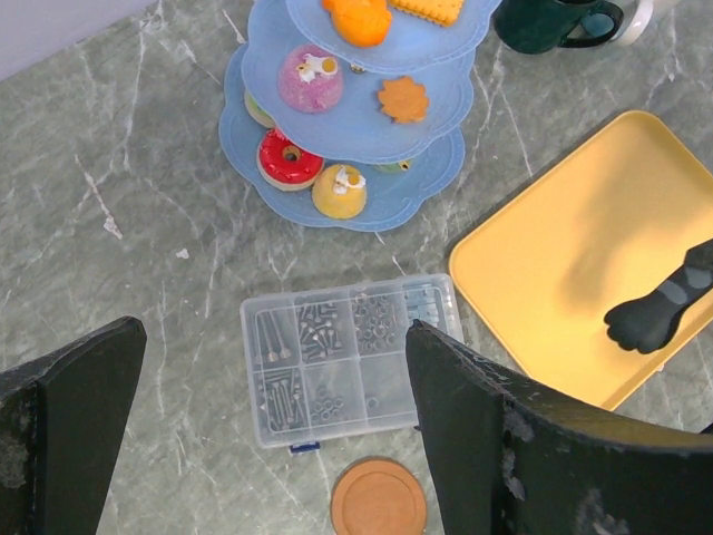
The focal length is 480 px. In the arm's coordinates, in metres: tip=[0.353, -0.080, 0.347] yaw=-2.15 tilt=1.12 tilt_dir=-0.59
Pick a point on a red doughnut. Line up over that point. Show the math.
Red doughnut: at (287, 166)
Spot straight below the gripper: (273, 363)
Offset right in the picture ~ 0.010 m
Offset up in the picture ~ 0.192 m
Picture right, in the arm's axes = (cos(yaw), sin(yaw)) = (cos(-2.15), sin(-2.15)) = (-0.547, -0.837)
Picture up, in the arm's axes = (-sin(yaw), cos(yaw)) = (0.837, -0.547)
Move = offset right * picture right + offset up * picture up = 0.010 * (-0.547, -0.837) + 0.192 * (0.837, -0.547) = (0.155, -0.113) m
Goal = tip + move = (0.353, -0.080) + (0.155, -0.113) = (0.508, -0.193) m
Distance to move = sqrt(0.155**2 + (-0.113)**2) = 0.192 m
Already lined up (within 0.02 m)? 0.192 >= 0.02, so no
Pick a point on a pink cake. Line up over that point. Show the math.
Pink cake: at (311, 73)
Spot straight below the gripper: (273, 363)
Offset right in the picture ~ 0.026 m
Offset up in the picture ~ 0.222 m
Picture right, in the arm's axes = (cos(yaw), sin(yaw)) = (cos(-2.15), sin(-2.15)) = (-0.547, -0.837)
Picture up, in the arm's axes = (-sin(yaw), cos(yaw)) = (0.837, -0.547)
Move = offset right * picture right + offset up * picture up = 0.026 * (-0.547, -0.837) + 0.222 * (0.837, -0.547) = (0.172, -0.143) m
Goal = tip + move = (0.353, -0.080) + (0.172, -0.143) = (0.525, -0.223) m
Distance to move = sqrt(0.172**2 + (-0.143)**2) = 0.224 m
Already lined up (within 0.02 m)? 0.224 >= 0.02, so no
